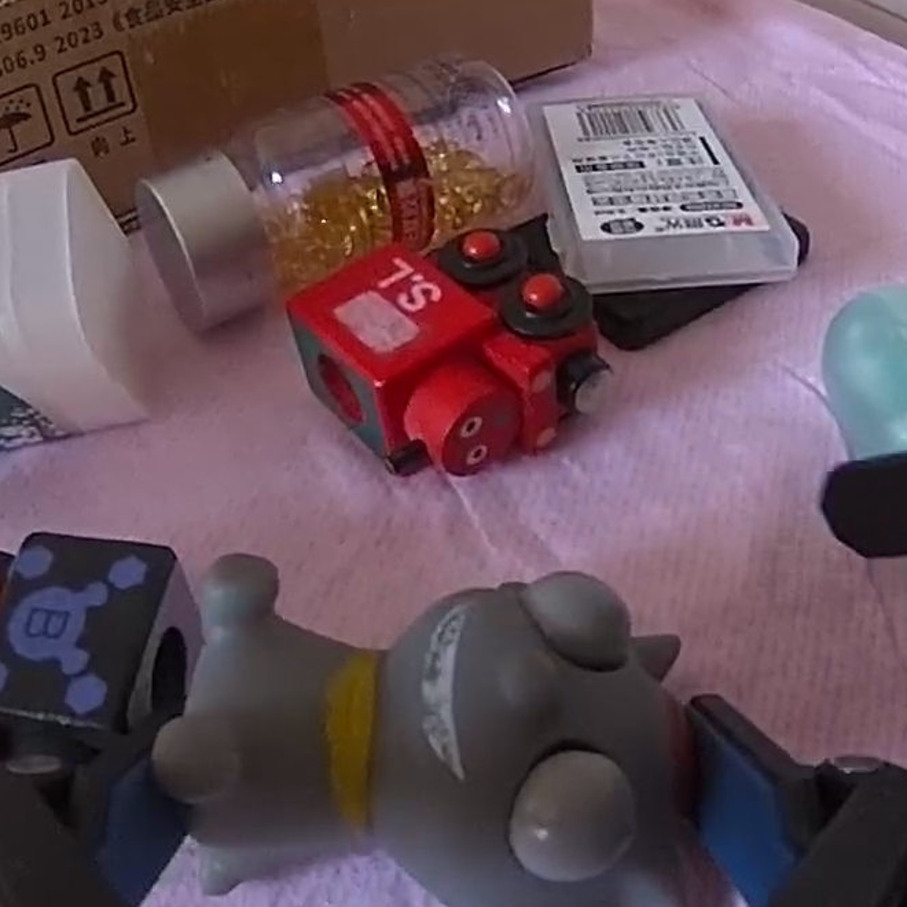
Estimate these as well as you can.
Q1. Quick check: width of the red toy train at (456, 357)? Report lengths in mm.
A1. Something like 59 millimeters.

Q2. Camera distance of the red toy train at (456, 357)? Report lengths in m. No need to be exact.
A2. That's 0.20 meters.

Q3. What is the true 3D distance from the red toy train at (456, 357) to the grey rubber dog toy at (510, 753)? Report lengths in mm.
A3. Looks like 97 millimeters.

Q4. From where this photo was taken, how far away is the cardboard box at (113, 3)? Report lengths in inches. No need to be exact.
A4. 9 inches.

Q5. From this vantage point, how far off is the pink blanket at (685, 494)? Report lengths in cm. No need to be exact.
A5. 20 centimeters or so.

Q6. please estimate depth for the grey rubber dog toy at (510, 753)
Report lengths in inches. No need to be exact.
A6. It's roughly 5 inches from the lens.

